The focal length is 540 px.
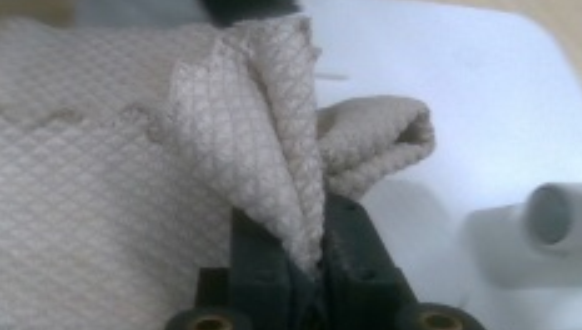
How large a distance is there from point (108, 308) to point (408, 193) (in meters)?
0.089

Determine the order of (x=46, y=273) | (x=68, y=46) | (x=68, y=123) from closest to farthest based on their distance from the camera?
(x=46, y=273) → (x=68, y=123) → (x=68, y=46)

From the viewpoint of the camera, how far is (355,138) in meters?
0.109

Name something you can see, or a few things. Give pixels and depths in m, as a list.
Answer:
- cloth [26, 213]: 0.102 m

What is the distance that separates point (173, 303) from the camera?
96 mm

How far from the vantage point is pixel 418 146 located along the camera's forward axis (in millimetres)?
119

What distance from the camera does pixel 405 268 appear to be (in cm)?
13.7

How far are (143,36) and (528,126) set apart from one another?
0.124 metres

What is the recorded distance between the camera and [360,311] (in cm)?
7.4

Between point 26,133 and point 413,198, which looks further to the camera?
point 413,198

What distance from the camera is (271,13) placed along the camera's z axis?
14.8 centimetres

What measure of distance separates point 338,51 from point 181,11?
5.0 cm

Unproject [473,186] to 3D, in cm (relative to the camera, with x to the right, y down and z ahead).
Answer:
(5.2, 0.6, 16.1)

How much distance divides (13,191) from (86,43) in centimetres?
5.5

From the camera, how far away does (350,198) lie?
4.10 inches

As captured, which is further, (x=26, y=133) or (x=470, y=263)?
(x=470, y=263)

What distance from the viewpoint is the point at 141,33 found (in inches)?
5.98

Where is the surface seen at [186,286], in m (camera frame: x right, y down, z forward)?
(-0.019, 0.022, 0.098)
